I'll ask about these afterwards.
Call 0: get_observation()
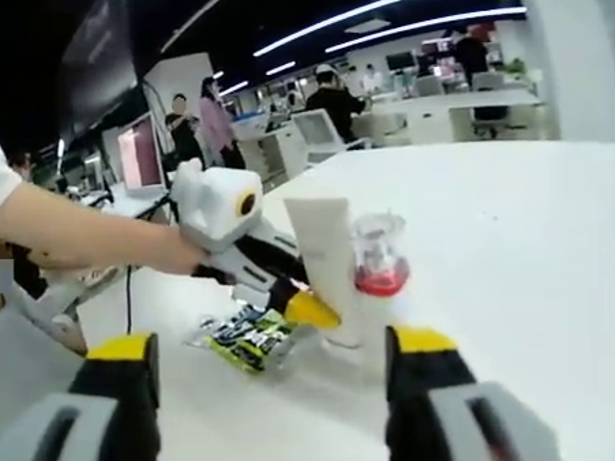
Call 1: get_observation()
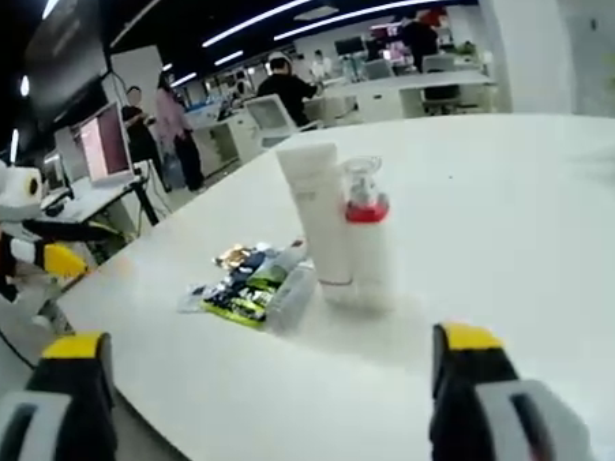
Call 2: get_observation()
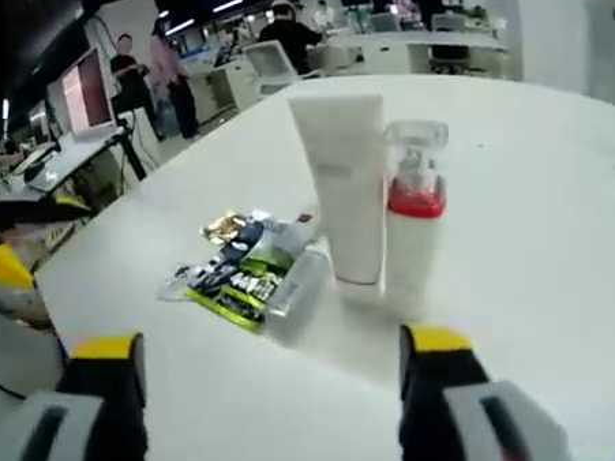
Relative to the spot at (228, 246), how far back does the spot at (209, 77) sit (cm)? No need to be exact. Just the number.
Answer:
278
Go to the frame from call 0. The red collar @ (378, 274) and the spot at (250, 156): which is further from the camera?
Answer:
spot at (250, 156)
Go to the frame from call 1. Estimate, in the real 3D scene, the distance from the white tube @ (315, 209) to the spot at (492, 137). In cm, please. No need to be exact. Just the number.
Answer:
69
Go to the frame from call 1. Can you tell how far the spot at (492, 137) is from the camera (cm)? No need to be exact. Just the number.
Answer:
66
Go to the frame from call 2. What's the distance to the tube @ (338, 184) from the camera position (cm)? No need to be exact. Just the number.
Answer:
19
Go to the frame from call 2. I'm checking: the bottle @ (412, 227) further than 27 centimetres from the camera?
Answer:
No.
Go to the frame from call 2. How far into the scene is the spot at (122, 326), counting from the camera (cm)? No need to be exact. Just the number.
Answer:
28
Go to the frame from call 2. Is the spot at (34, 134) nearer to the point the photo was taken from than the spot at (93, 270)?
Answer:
No.
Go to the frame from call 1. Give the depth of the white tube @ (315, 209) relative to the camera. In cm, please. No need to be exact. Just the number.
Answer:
28
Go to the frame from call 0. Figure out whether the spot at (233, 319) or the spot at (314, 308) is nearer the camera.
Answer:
spot at (314, 308)
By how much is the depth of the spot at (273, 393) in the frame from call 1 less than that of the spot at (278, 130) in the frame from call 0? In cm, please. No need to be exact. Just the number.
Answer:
293
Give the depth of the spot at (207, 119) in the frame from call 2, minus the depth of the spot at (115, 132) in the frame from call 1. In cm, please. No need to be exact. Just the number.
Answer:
270
